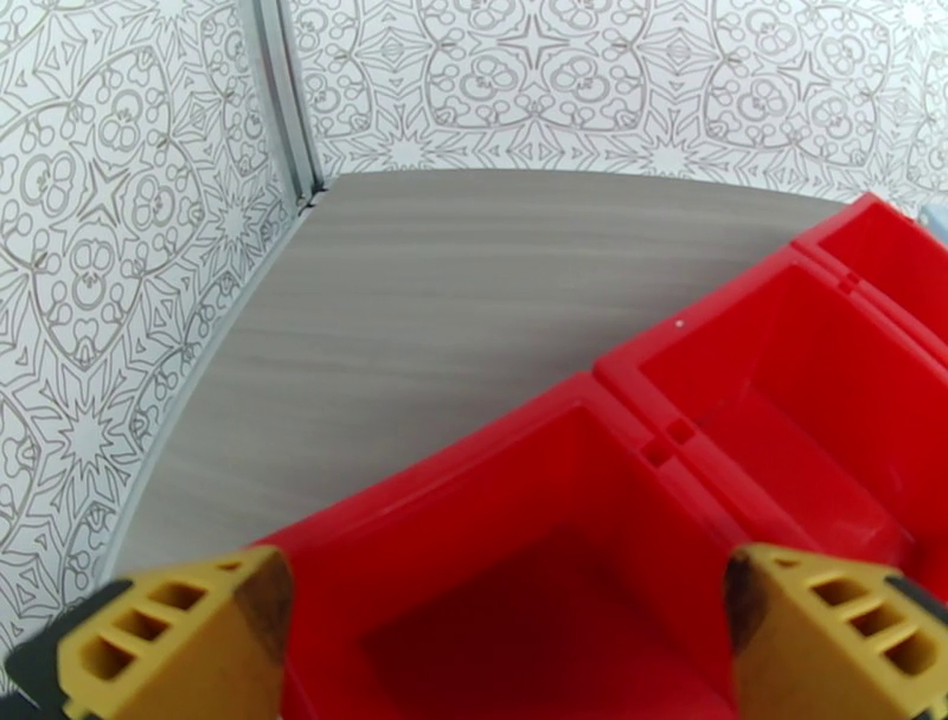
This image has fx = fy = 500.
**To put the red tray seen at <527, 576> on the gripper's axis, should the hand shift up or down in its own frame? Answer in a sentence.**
In the gripper's frame, the vertical direction toward the red tray seen at <527, 576> is down.

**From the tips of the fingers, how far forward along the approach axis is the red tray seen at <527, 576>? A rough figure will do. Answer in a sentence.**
Counting only the direction the gripper points, the red tray seen at <527, 576> is ahead of the jaw tips by 6 centimetres.

